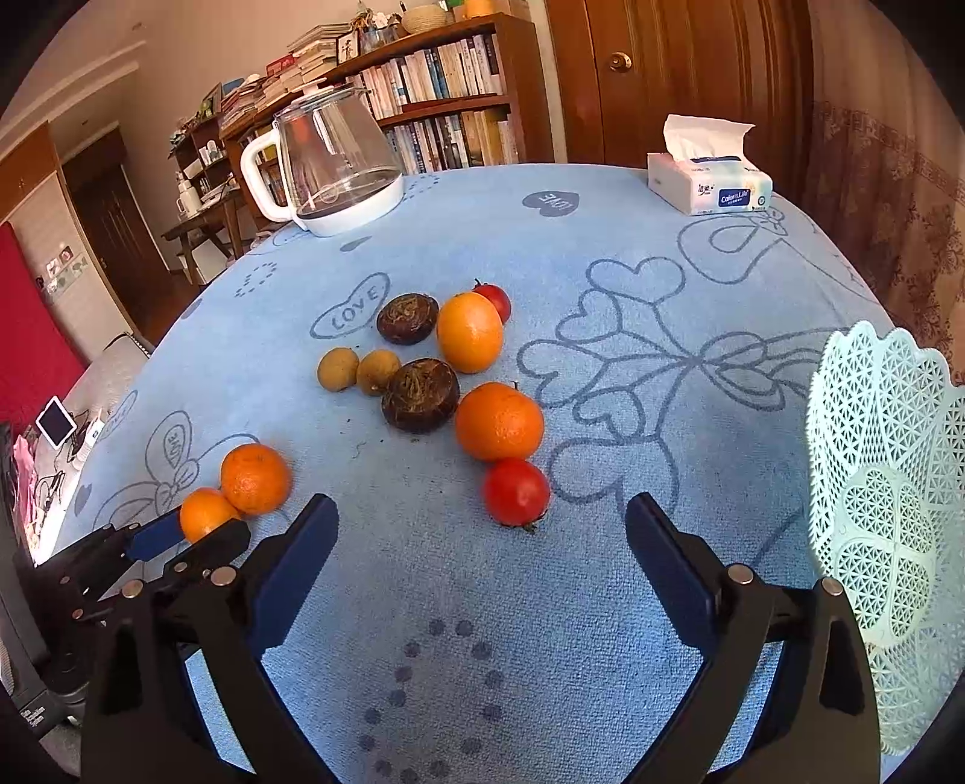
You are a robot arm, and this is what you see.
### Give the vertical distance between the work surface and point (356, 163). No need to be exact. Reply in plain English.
It's 72 millimeters up.

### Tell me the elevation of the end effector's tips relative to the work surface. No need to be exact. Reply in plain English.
The tips are 31 millimeters up.

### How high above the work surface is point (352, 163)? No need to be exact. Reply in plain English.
Its height is 74 millimeters.

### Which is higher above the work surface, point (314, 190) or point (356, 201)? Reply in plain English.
Point (314, 190) is higher.

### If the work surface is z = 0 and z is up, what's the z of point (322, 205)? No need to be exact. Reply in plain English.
It's 40 millimeters up.

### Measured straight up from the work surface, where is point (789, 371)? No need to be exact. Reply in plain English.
Its height is 0 millimeters.

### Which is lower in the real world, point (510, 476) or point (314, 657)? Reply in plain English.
Point (314, 657) is lower.

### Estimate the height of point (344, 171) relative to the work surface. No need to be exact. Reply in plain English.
Its height is 68 millimeters.

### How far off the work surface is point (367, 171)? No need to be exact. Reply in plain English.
Its height is 57 millimeters.

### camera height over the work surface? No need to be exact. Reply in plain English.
It's 152 millimeters up.

